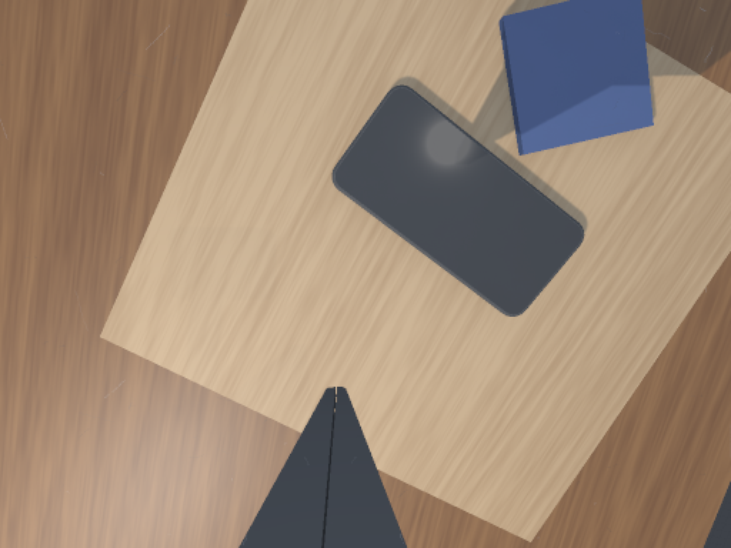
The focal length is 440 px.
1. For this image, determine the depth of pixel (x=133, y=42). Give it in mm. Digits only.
244
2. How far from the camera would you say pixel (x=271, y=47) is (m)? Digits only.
0.245
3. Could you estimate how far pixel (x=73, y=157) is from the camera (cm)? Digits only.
25.6
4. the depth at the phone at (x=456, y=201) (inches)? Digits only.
10.0
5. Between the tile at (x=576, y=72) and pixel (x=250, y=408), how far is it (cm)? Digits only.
27.5
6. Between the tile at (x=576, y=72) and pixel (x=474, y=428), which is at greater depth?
pixel (x=474, y=428)
